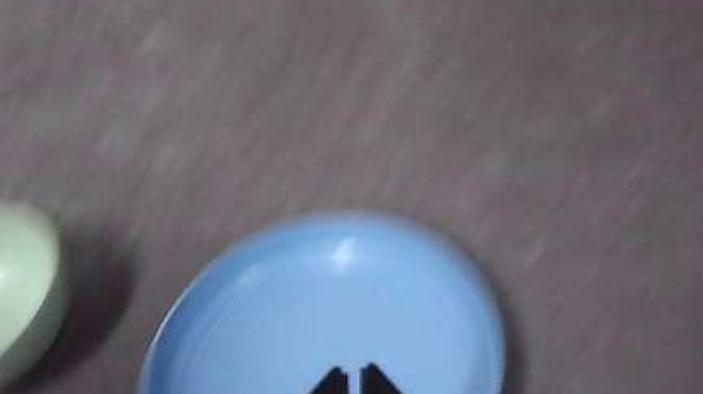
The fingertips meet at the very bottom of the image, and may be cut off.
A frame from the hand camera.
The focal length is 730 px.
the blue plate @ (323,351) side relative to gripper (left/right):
Left.
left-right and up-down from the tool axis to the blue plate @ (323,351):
Left: 1.6 cm / down: 15.4 cm.
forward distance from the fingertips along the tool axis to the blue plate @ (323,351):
26.1 cm.
